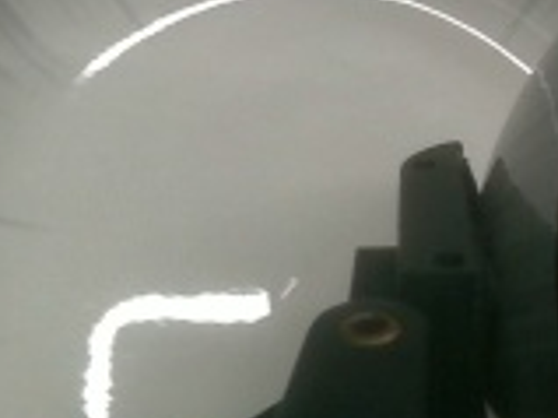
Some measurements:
Of the two, the matching plate at pixel (x=29, y=177) and the spot at (x=324, y=5), the farther is the spot at (x=324, y=5).
Of the two, the spot at (x=384, y=135) and the spot at (x=5, y=233), the farther is the spot at (x=384, y=135).
The spot at (x=268, y=261) is at a depth of 160 mm.
From the spot at (x=100, y=314) to the matching plate at pixel (x=29, y=177) it is 28 mm.
The depth of the spot at (x=100, y=314) is 149 mm.
The distance separating the spot at (x=268, y=261) and the spot at (x=324, y=5) is roughly 60 mm.
The camera is separated from the spot at (x=170, y=391) by 148 mm.
The straight-line distance between the spot at (x=5, y=233) and the spot at (x=170, y=391) is 40 mm.
